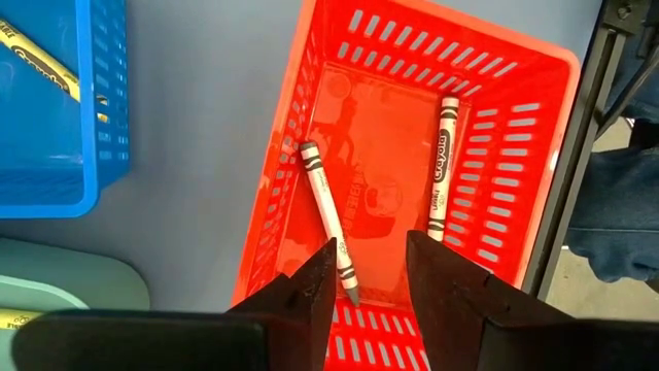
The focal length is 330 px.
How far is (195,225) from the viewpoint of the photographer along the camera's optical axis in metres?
0.174

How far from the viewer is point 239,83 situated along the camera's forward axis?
0.559 feet

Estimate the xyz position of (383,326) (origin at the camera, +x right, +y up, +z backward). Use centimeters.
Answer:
(2.6, -7.1, -17.2)

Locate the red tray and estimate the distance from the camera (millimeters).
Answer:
(515, 134), 154 millimeters

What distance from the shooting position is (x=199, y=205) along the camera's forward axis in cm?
17.3

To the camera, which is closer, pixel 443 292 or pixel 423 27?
pixel 443 292

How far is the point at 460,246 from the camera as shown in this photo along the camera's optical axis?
0.567 ft

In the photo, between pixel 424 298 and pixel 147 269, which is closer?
pixel 424 298

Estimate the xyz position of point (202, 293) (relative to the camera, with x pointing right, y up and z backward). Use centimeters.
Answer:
(-7.0, -5.6, -17.7)

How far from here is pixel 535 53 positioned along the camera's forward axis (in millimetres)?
131

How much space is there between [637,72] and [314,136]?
18.0 cm

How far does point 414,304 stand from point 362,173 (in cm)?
9.5

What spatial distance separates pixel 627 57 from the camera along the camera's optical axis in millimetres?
199

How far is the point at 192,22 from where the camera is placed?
16.4 cm

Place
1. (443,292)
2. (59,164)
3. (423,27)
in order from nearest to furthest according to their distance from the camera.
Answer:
(443,292) → (423,27) → (59,164)

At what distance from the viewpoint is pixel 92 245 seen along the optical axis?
0.167m

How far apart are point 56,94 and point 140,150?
4.4cm

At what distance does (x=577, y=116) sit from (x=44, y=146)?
0.291 meters
